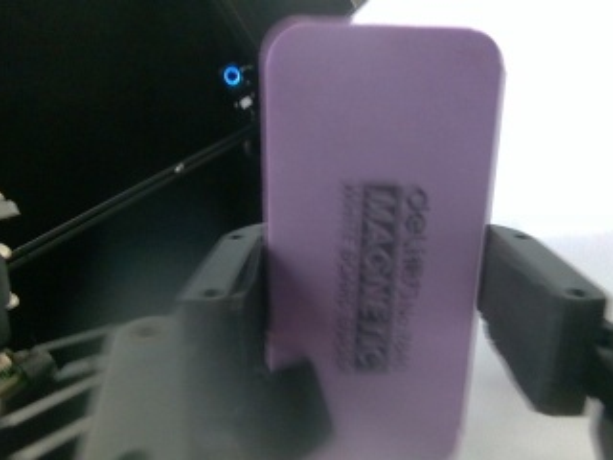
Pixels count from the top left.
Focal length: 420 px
Question: How far is the spot at (587, 372) from the spot at (385, 275) (cm)? Round it. Digits only.
Answer: 4

Question: So how far away from us is the eraser at (382, 221) in this picture (cm)? Round it. Digits only.
Answer: 8

Question: Estimate depth: the spot at (330, 230). (Unit: cm) Round it. Digits only.
Answer: 8

Question: What distance separates the eraser at (382, 221) from the spot at (529, 273) (cm)? Round it. Digits only.
Answer: 3

Question: For this image, determine the depth of the spot at (370, 411). (Unit: cm) Round it. Digits only.
Answer: 9

Question: Estimate the distance between the camera and the spot at (587, 372). (Unit: cm) Round it. Digits only.
Answer: 6

Question: Checking: how far is the spot at (368, 414) from my camera right now (cm)? Round it. Digits only.
Answer: 9

